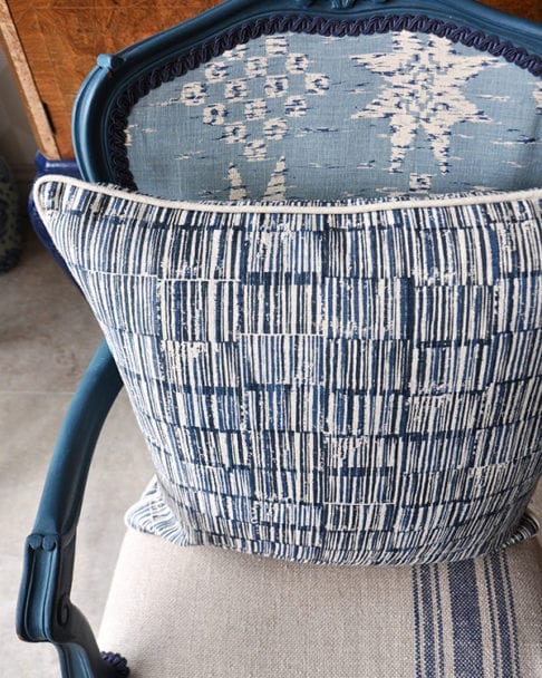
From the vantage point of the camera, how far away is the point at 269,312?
0.42 m

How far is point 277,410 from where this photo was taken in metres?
0.46

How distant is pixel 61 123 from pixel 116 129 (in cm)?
39

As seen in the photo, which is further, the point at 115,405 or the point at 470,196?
the point at 115,405

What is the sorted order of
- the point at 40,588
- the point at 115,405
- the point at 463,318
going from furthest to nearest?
the point at 115,405 > the point at 40,588 > the point at 463,318

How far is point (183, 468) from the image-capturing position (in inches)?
20.6

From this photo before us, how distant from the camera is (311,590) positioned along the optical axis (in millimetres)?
597

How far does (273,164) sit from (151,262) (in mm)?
187

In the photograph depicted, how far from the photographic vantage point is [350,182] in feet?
1.85

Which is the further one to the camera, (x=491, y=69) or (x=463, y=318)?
(x=491, y=69)

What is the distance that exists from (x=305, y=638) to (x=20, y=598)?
0.24 meters

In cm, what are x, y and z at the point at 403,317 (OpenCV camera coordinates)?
(8, -1, 41)

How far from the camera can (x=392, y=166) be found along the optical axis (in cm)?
55

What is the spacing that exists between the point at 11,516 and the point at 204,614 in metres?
0.58

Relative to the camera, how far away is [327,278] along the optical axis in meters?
0.41

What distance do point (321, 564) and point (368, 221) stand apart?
34cm

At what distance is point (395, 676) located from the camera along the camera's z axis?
0.55 m

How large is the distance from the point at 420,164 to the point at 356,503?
281mm

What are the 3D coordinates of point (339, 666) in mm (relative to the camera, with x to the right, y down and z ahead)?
(57, 273, 554)

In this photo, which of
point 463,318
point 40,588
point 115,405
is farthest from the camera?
point 115,405

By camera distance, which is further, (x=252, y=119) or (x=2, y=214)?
(x=2, y=214)

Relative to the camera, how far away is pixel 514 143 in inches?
20.6

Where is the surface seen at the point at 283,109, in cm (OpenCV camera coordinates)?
(1, -18, 53)
